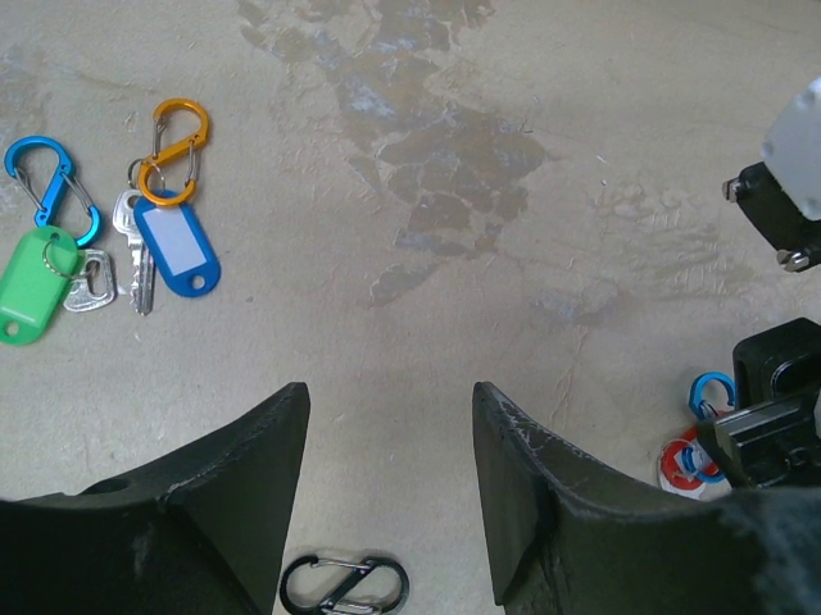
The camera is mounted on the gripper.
In this image, how far are the gripper's fingertips from the orange clip @ <172, 151>, in inches? A rough figure will do.
6 in
how far away is the slim silver key @ <139, 262> from the camera in this shot
[inches] A rough figure will do.
8 in
How far forward until the jaws are level with the blue tag @ <180, 244>, in inches? A rough figure will do.
3 in
sideways offset the slim silver key @ <139, 262> vs gripper
[inches] A rough figure will do.
left 4 in
What's the horizontal offset of the broader key @ <86, 285> from the tool tip in this view, in inches? A rough figure will do.
left 5 in
remaining end effector advance to the green tag @ <32, 288>, in inches? A rough figure will do.
2 in
For the next grasp on the black clip @ <344, 586>, shift left or shift right?
left
